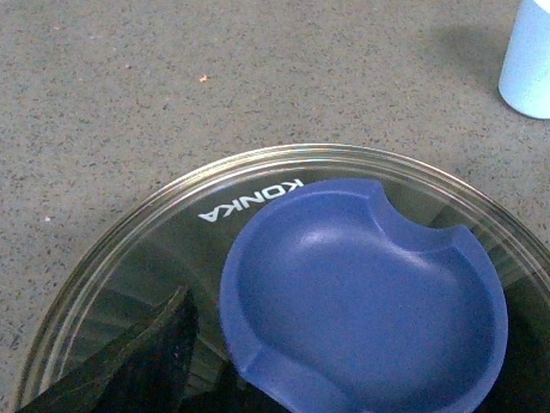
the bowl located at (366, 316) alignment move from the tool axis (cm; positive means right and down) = -0.3, 0.2
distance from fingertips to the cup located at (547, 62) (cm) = 26.9
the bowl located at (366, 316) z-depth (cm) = 10.2
